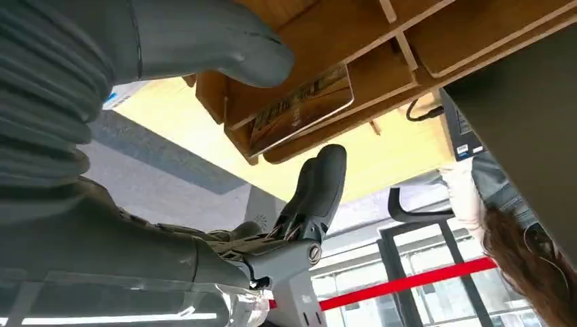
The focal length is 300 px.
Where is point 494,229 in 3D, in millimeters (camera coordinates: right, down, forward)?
(543, 168, 773)

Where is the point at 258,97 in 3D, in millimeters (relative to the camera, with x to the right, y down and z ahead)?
(-18, -39, 169)

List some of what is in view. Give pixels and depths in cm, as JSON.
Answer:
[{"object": "card", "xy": [300, 110], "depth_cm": 14.0}]

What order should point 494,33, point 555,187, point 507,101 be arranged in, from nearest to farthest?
point 494,33, point 555,187, point 507,101

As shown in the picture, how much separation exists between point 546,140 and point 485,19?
5.16 inches

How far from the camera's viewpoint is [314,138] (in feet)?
0.56

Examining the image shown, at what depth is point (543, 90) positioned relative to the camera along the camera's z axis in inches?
9.55

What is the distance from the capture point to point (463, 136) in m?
0.45

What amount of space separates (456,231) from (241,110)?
3.50 m

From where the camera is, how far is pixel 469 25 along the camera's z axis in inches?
5.51

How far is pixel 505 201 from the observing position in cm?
77.4

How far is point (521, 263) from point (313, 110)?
853mm

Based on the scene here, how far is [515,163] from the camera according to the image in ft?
0.70

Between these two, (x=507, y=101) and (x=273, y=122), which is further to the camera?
(x=507, y=101)

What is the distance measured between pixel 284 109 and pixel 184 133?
0.774ft

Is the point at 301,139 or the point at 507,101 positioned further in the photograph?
the point at 507,101

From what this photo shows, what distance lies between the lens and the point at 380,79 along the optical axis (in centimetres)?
15.3

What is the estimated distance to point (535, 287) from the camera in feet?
2.25
